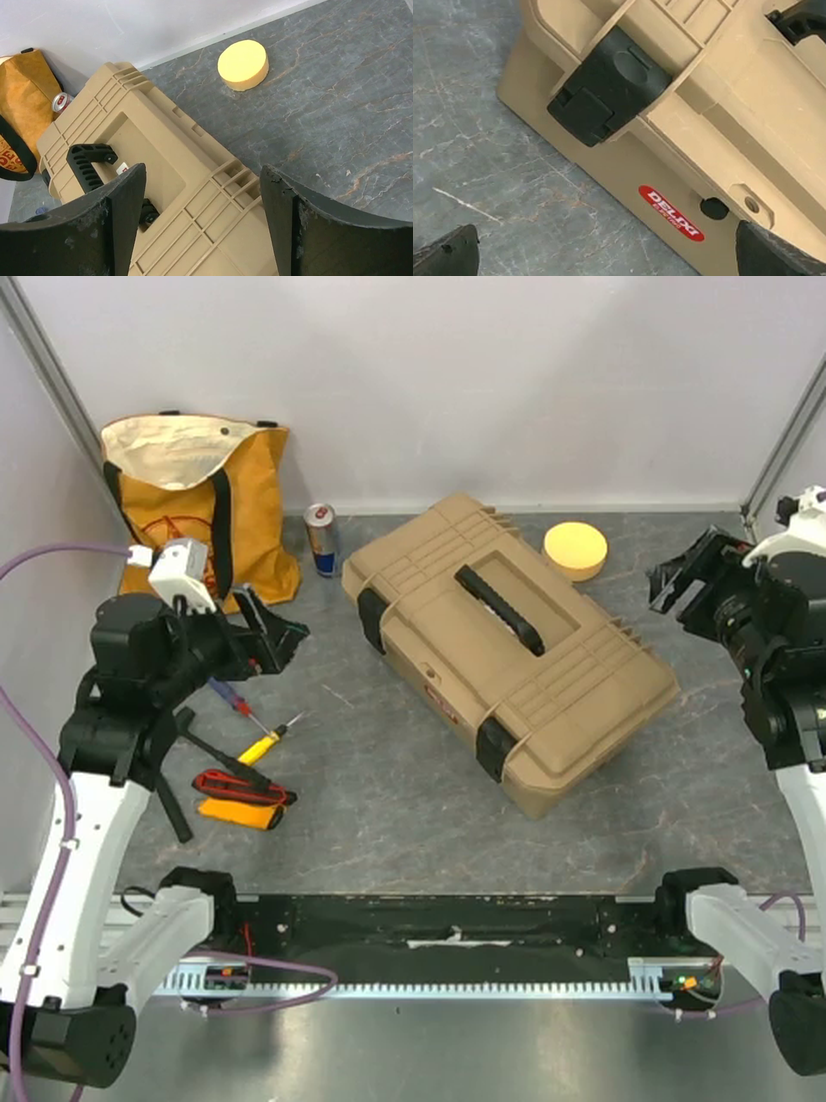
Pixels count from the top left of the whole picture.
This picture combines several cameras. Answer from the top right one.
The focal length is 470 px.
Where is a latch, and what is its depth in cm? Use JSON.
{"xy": [608, 94], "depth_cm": 31.4}
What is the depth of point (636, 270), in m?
0.48
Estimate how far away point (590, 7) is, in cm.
29.8
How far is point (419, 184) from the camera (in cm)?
40.6
